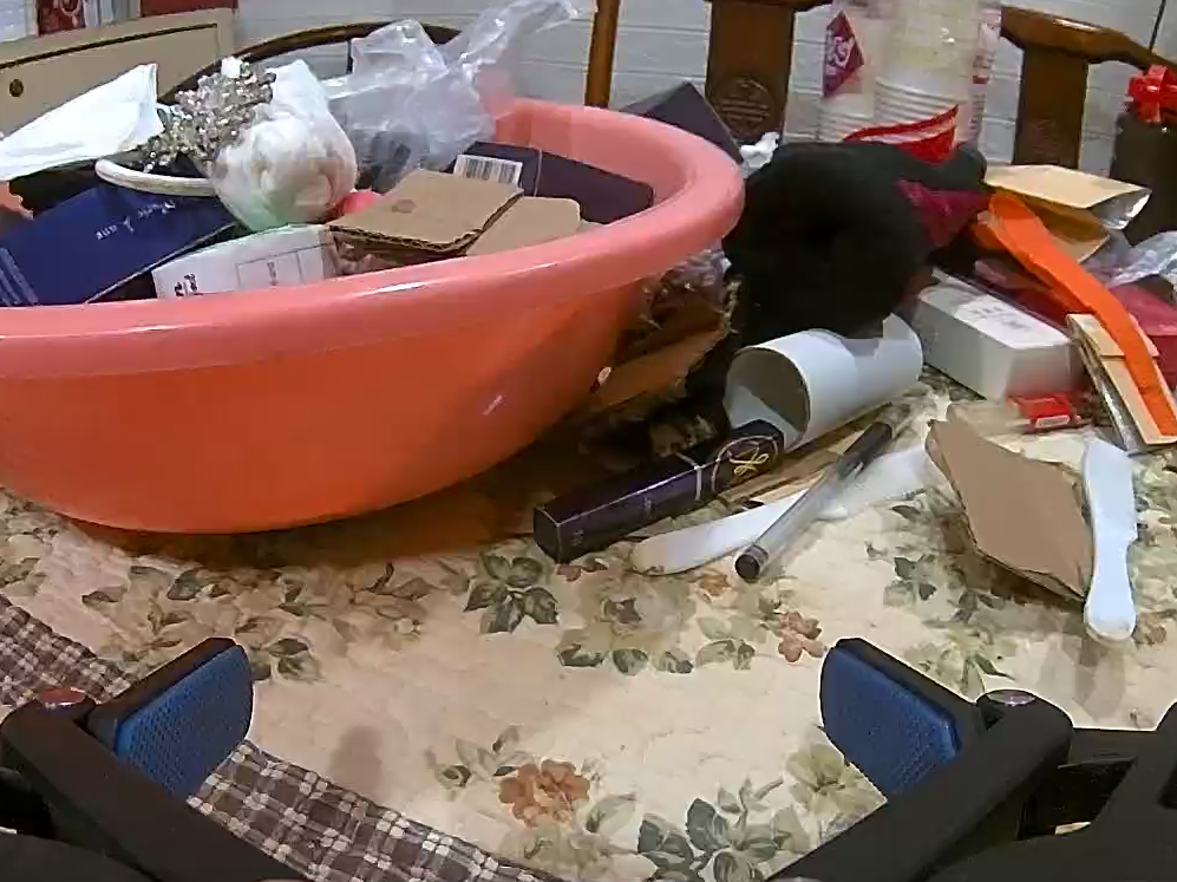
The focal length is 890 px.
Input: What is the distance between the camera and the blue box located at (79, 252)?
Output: Roughly 23.5 centimetres.
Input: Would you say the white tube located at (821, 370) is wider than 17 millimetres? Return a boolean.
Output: true
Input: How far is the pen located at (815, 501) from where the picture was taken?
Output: About 28.9 centimetres from the camera.
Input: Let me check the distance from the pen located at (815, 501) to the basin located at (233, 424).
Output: The distance is about 18.9 centimetres.
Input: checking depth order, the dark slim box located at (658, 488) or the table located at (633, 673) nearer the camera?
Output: The closer one is the table.
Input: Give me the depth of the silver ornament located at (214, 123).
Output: 25.6 centimetres from the camera.
